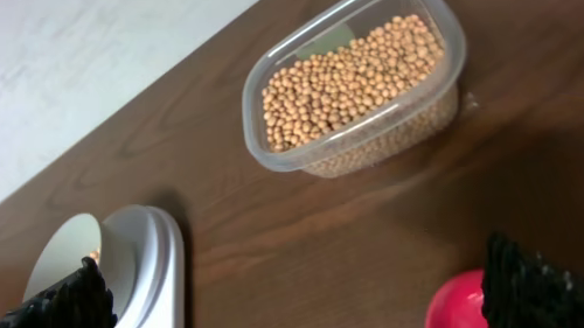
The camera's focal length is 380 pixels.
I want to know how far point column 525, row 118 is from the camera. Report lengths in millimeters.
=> 248mm
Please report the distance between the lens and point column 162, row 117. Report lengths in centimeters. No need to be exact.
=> 53cm
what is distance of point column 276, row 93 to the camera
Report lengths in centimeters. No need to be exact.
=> 31cm
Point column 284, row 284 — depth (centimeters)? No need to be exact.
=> 30cm
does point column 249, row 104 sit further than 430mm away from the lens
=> no
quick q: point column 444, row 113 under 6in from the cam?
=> no
